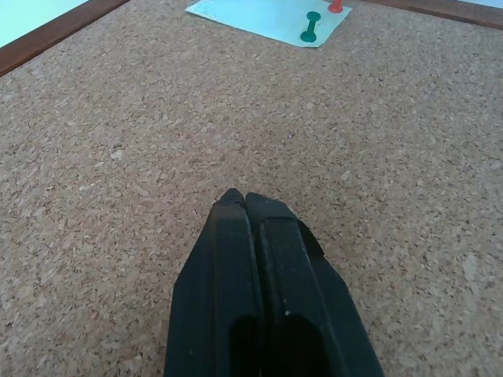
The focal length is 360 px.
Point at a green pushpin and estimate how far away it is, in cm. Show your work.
Position in the image: (312, 29)
Edge pixels: (307, 41), (315, 12)
Size in pixels = sqrt((315 - 307)^2 + (41 - 12)^2) = 30 px
True size: about 1.3 cm
Depth = focal length * true size / size in pixels = 360 * 1.3 / 30 = 15.6 cm
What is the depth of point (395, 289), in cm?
9.0
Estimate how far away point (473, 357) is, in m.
0.079
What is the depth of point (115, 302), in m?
0.090
